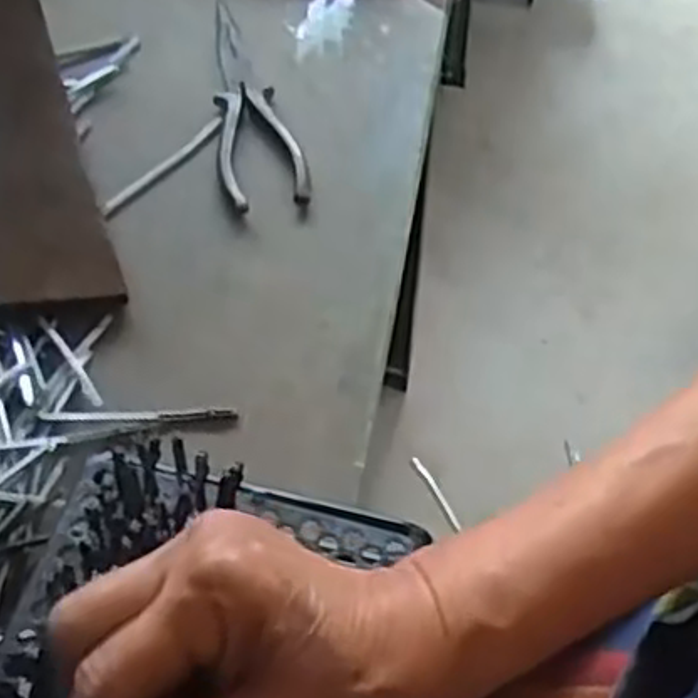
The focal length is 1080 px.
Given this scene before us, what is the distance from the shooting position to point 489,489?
1.08 metres

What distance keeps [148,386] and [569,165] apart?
0.89 meters

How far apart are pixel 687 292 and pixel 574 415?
217 millimetres

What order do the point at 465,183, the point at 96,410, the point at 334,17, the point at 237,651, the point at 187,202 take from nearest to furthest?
the point at 237,651
the point at 96,410
the point at 187,202
the point at 334,17
the point at 465,183

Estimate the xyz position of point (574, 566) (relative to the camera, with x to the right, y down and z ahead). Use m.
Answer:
(0.069, 0.066, 0.325)

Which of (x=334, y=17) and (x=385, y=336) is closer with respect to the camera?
(x=385, y=336)

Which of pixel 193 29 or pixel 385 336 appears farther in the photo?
pixel 193 29

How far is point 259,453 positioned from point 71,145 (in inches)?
9.01

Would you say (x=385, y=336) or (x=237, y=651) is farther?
(x=385, y=336)

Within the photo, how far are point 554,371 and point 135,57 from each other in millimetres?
624

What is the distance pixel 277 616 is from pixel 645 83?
4.202ft

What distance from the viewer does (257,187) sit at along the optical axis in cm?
63.5

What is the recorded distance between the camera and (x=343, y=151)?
654 mm

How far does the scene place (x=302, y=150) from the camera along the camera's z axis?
0.65m

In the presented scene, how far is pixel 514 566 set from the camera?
0.33 metres

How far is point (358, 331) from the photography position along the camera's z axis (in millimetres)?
586

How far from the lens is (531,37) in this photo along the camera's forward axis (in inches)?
56.99

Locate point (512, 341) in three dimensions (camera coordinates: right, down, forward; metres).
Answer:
(0.183, -0.008, 1.195)

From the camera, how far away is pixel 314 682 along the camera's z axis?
29.8cm

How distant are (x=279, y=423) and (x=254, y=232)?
12.7cm

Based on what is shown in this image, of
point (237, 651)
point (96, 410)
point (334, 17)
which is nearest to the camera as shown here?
point (237, 651)

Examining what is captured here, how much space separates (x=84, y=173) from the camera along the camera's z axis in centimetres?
63.1

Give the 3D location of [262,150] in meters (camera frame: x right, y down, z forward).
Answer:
(-0.052, -0.120, 0.655)
